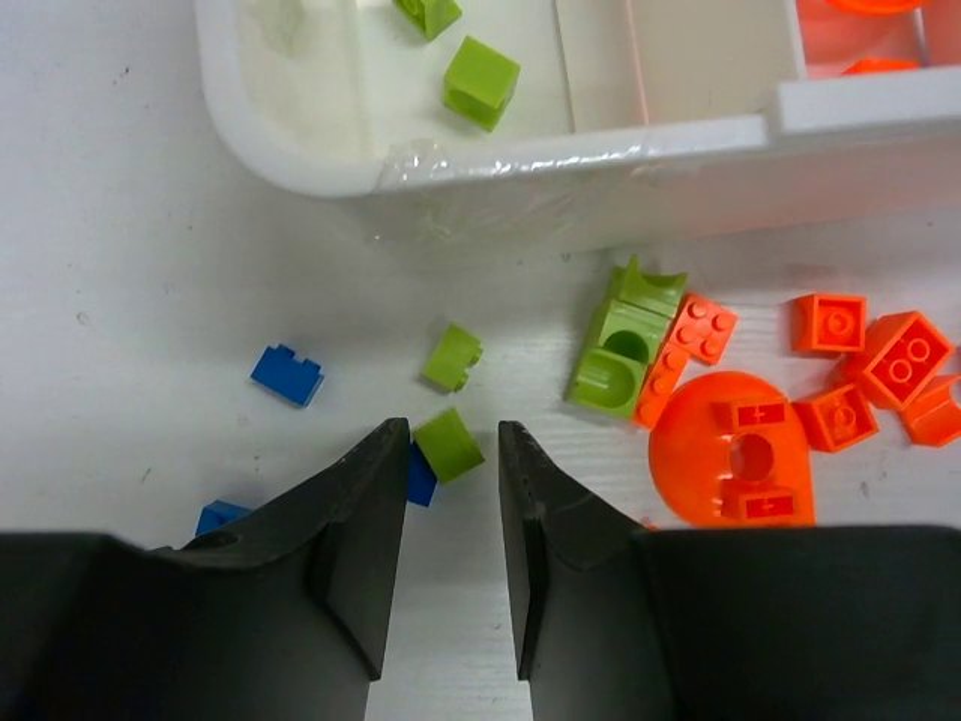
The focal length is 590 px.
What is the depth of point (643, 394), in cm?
15.8
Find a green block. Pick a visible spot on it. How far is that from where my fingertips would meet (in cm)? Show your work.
Where the fingertips would meet: pixel (461, 433), depth ≈ 14.9 cm
Green block: pixel (482, 75), depth ≈ 14.9 cm
Forward = object depth − fingertip depth = 14.9 − 14.9 = 0.0 cm
Right of the fingertips ≈ 0.5 cm
Down from the fingertips ≈ -9.1 cm
Distance = √(forward² + right² + down²) = √(0.0² + 0.5² + (-9.1)²) = 9.1 cm
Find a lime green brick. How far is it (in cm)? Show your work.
Pixel: (458, 352)
Edge pixels: (438, 385), (469, 334)
Apparent size = √((469 − 438)² + (385 − 334)²) = 60 px
True size ≈ 1.6 cm
Distance = focal length × true size / apparent size = 590 × 1.6 / 60 = 15.7 cm
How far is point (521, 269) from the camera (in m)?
0.17
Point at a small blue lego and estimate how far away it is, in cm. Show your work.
Pixel: (422, 479)
Edge pixels: (423, 455), (423, 506)
Apparent size = 506 − 455 = 51 px
True size ≈ 1.3 cm
Distance = focal length × true size / apparent size = 590 × 1.3 / 51 = 15.0 cm
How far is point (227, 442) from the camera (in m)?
0.16
